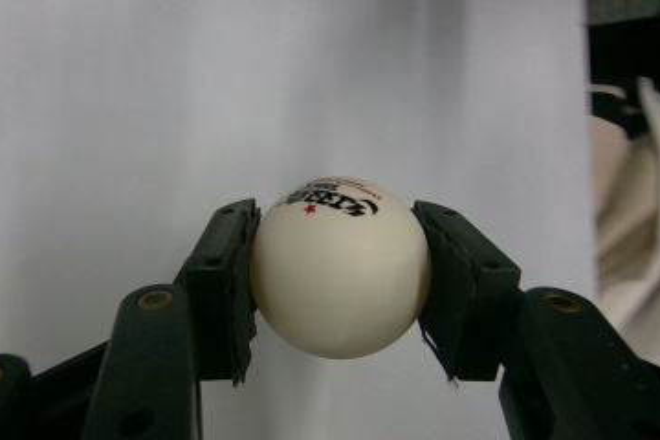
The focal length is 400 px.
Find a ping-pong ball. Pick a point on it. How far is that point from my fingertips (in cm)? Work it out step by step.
Where the fingertips would meet: at (330, 246), depth ≈ 11.4 cm
Ping-pong ball: at (338, 264), depth ≈ 6.3 cm
Ahead = object depth − fingertip depth = 6.3 − 11.4 = -5.1 cm
Right of the fingertips ≈ -0.3 cm
Down from the fingertips ≈ 0.0 cm
Total distance = √(ahead² + right² + down²) = √((-5.1)² + (-0.3)² + 0.0²) = 5.1 cm
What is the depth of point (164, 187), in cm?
14.7
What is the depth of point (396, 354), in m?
0.153
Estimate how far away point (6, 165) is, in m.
0.140
